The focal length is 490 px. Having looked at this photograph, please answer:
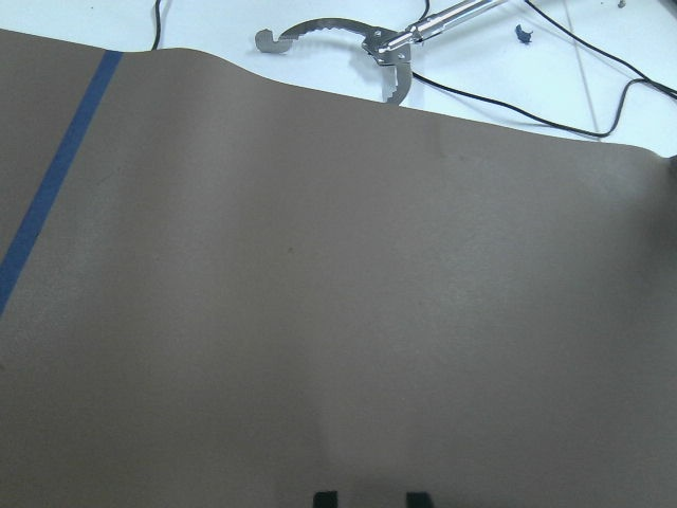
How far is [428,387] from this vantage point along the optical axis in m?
0.228

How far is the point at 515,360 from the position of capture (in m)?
0.243

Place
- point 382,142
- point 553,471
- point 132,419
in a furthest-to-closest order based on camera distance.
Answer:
1. point 382,142
2. point 553,471
3. point 132,419

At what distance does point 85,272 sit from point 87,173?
2.24 inches

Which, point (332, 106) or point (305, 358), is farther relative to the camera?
point (332, 106)

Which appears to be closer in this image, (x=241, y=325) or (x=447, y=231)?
(x=241, y=325)

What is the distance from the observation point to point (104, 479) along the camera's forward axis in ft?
0.613

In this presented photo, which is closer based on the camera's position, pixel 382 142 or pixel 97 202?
pixel 97 202

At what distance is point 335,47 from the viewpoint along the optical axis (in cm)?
48.7

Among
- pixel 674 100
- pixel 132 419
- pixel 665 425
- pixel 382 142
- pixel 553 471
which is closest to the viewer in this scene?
pixel 132 419

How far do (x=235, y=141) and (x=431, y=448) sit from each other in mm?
189

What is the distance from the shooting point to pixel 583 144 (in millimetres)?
326

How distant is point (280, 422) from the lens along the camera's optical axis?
209mm

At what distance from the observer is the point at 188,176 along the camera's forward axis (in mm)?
260

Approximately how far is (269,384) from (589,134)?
43.8cm

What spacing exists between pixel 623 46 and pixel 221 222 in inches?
22.61

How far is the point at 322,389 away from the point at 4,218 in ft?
0.553

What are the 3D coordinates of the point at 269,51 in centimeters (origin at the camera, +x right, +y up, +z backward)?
(-6.6, 19.3, -46.2)

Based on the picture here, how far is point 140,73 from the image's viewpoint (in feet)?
0.942

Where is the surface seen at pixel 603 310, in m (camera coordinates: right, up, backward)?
(0.143, -0.029, -0.266)

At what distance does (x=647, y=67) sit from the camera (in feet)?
1.887

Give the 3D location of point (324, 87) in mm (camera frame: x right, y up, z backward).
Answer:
(-14, 158, -459)

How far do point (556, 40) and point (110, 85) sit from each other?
0.502m
